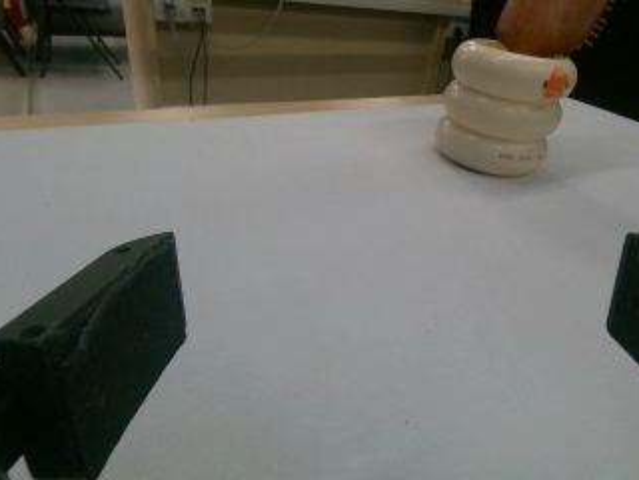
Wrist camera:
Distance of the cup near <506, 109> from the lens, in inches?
13.4in

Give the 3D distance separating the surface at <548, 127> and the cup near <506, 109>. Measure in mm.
42mm

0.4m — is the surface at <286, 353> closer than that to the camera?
yes

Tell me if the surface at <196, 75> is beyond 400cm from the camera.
no

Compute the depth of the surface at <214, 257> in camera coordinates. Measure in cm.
24.2cm

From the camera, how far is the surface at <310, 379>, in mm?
178mm

